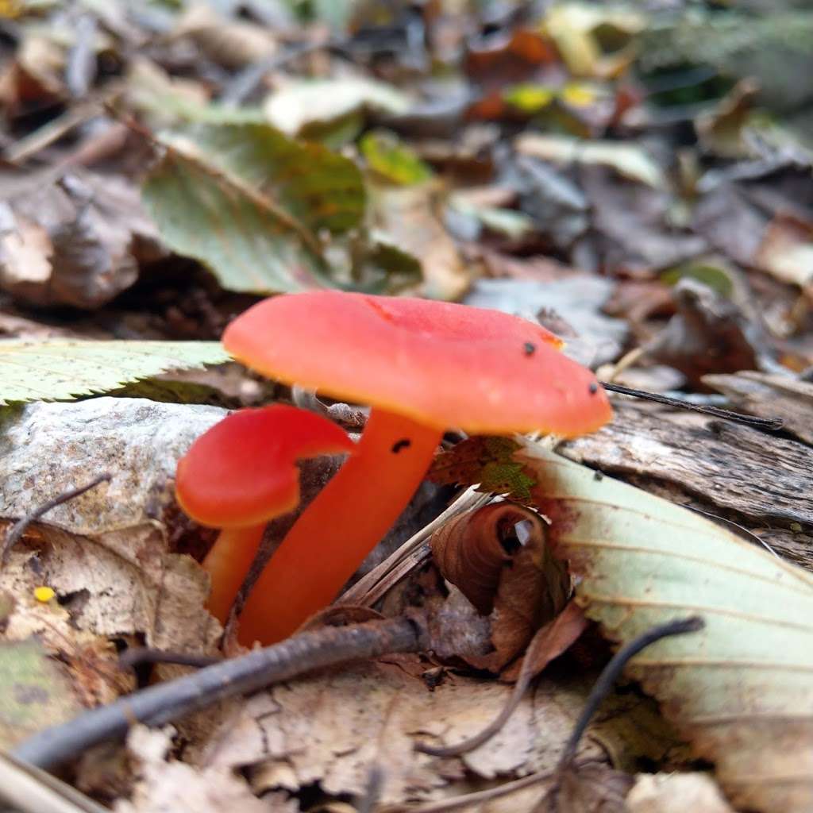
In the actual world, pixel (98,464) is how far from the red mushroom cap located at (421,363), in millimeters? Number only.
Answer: 57
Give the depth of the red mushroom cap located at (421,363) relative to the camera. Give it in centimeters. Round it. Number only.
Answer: 12
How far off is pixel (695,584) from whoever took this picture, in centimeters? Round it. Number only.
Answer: 14
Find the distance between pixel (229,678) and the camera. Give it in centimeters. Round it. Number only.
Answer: 13
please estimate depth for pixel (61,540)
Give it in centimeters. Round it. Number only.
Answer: 16
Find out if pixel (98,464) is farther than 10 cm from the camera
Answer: yes
